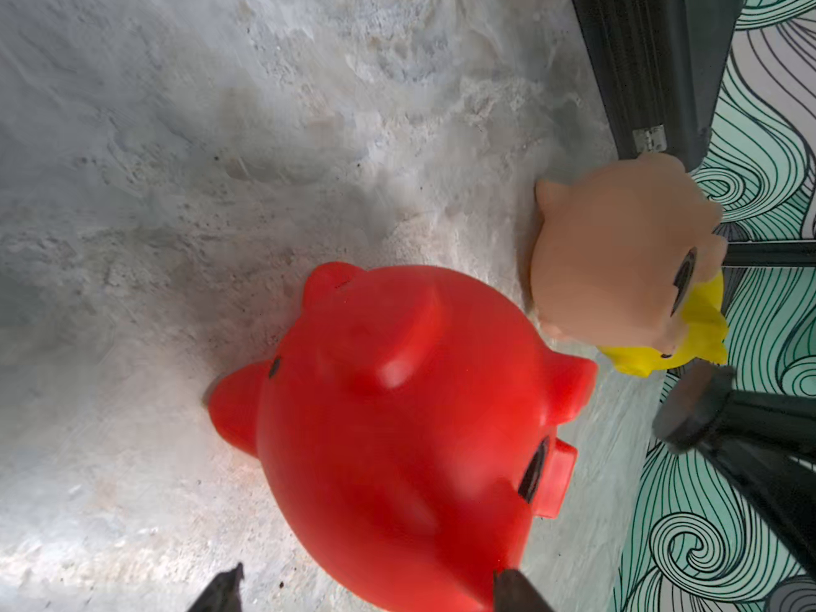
| the red pig near (409, 400) left/right of gripper | right |
| Image vertical correction to aim the fingers at the red pig near (409, 400) | up |
